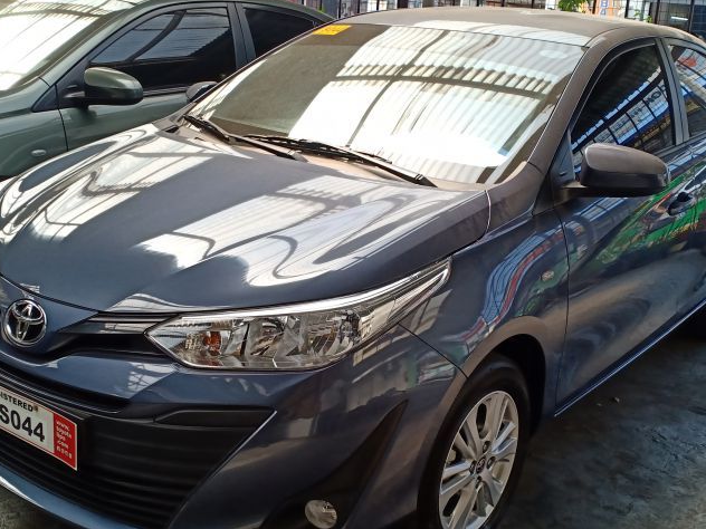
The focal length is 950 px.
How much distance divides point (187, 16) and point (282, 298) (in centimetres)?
285

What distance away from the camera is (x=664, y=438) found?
11.1 ft

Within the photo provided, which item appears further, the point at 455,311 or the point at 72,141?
the point at 72,141

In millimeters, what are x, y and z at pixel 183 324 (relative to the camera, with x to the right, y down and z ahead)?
(-359, 127, 2013)

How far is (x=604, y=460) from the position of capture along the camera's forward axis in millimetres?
3170

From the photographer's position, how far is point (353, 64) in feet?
10.4

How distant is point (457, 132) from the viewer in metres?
2.77

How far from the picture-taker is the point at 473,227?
2372 millimetres

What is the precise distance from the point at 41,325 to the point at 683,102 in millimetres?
2476

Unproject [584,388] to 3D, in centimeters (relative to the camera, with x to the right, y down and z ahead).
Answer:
(72, 39, 297)

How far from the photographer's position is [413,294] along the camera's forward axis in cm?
216

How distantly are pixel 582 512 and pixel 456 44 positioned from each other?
60.7 inches

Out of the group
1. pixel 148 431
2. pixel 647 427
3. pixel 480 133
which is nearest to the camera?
pixel 148 431

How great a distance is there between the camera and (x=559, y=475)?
303 cm

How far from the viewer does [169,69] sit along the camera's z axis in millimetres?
4468

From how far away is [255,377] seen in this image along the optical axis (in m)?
1.97

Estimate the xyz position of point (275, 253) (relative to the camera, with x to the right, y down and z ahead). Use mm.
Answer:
(-178, -24, 2179)

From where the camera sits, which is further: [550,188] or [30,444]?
[550,188]

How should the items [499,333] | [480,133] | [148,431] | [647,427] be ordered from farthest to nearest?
[647,427] > [480,133] > [499,333] > [148,431]

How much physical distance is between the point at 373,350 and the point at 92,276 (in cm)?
67

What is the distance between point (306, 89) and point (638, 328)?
1369 millimetres

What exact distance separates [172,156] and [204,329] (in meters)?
0.96

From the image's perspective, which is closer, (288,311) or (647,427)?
(288,311)
